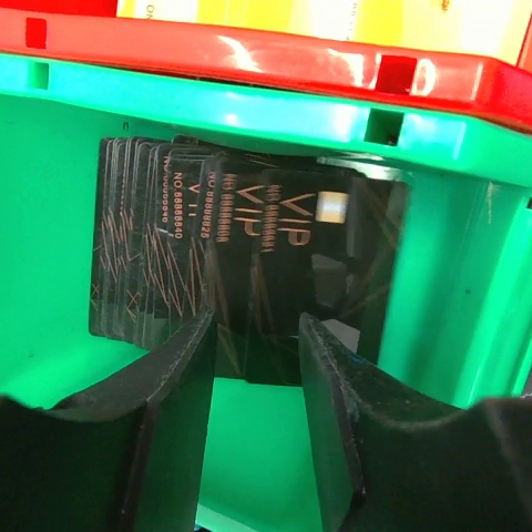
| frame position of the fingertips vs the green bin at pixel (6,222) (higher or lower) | lower |
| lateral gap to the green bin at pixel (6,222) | left: 81 millimeters |
